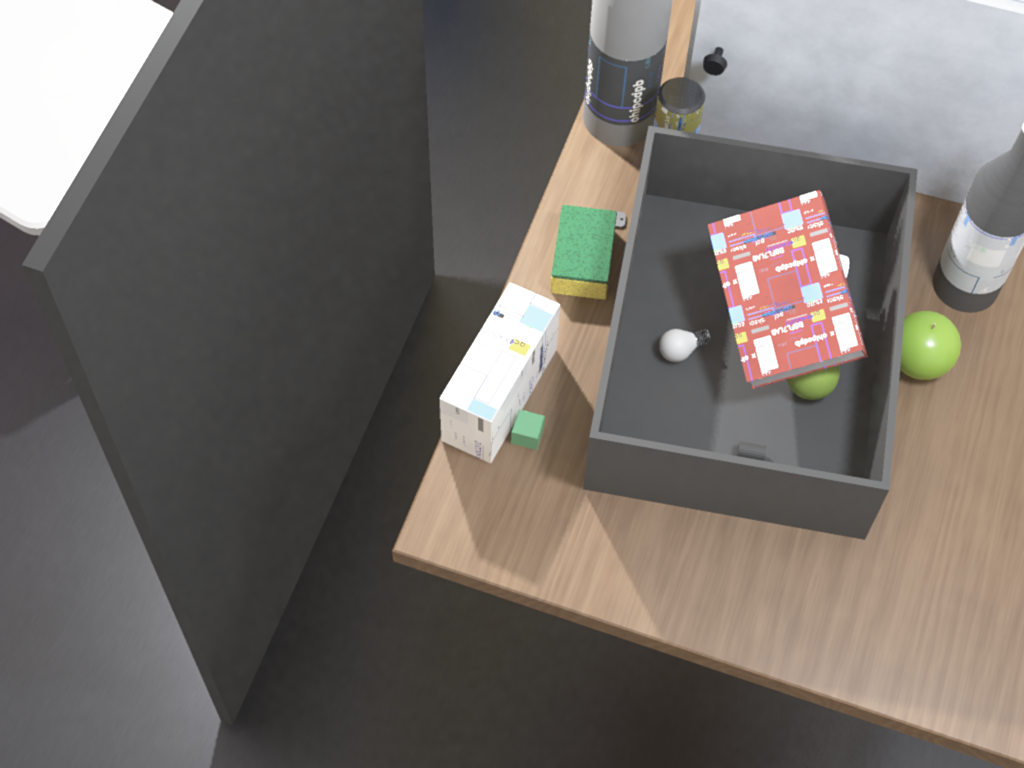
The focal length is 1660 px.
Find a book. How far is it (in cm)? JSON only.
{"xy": [786, 290], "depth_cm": 174.2}
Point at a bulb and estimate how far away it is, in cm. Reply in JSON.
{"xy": [681, 343], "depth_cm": 181.5}
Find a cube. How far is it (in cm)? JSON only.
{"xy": [527, 429], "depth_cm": 176.9}
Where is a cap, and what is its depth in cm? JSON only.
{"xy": [751, 451], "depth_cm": 176.7}
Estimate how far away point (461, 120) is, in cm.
310.1
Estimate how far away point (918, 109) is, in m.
1.843
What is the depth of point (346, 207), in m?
2.268
